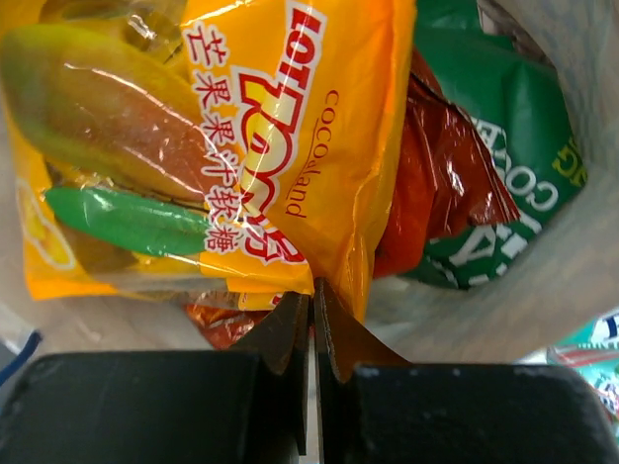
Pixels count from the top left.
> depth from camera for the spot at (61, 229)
Approximately 5.4 inches.
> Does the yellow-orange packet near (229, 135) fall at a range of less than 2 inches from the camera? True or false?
false
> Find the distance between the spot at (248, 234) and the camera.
5.0 inches or so.
